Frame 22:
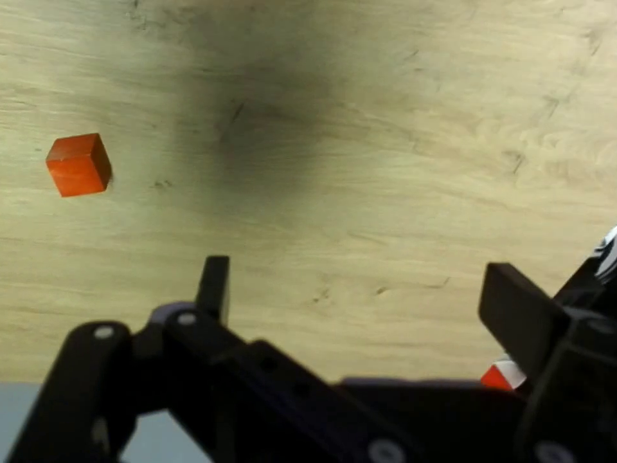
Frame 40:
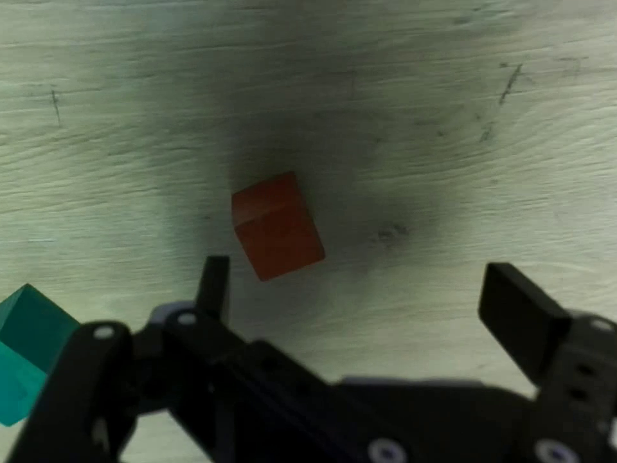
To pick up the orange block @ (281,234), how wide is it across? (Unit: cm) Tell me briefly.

Close to 3.9 cm.

